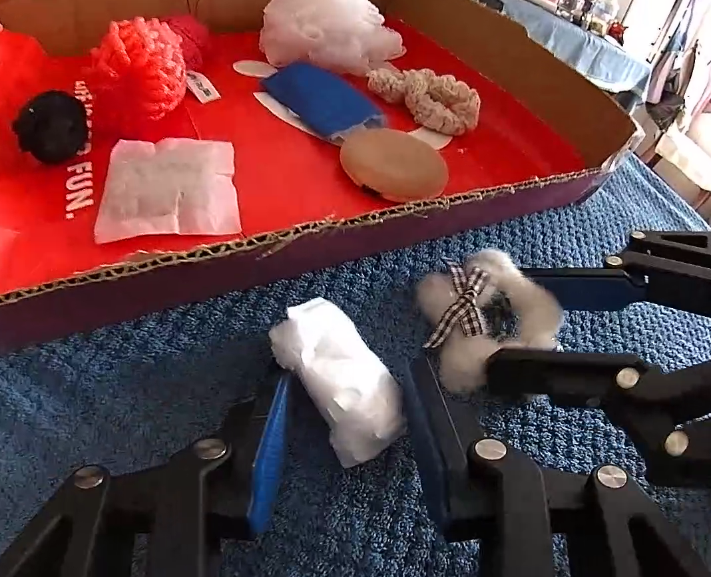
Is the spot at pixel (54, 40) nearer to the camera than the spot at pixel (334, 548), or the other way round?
the spot at pixel (334, 548)
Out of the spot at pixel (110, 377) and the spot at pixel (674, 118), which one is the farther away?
the spot at pixel (674, 118)
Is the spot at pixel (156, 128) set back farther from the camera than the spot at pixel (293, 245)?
yes
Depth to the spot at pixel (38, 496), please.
around 79 mm
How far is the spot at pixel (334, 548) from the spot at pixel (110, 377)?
around 83 mm
